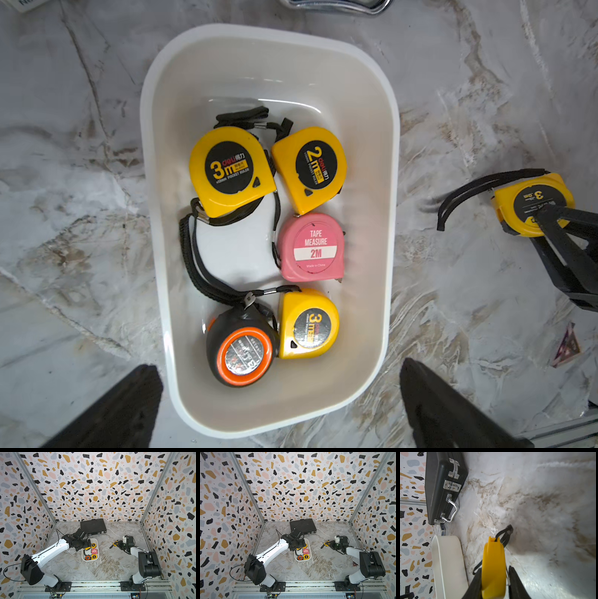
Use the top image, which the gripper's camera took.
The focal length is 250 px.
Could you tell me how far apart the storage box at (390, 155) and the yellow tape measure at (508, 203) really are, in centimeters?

~16.6 centimetres

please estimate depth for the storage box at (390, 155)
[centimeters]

~19.0 centimetres

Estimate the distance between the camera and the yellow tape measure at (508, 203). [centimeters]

~26.9 centimetres

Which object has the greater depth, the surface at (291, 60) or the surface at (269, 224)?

the surface at (269, 224)

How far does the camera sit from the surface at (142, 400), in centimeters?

~7.7 centimetres

